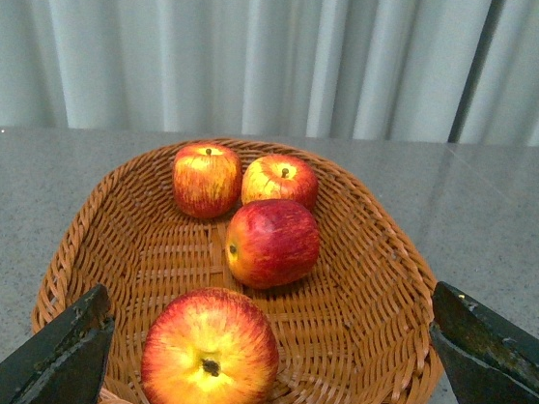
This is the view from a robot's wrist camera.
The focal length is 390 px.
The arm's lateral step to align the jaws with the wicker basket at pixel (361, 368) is 73 mm right.
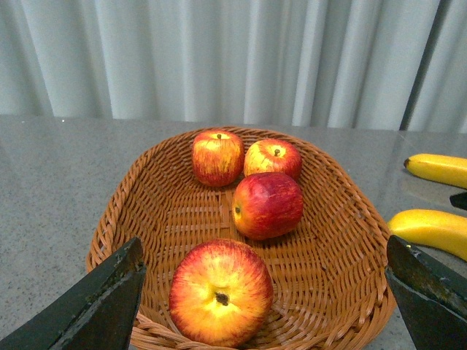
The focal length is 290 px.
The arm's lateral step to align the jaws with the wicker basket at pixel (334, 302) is 73 mm right.
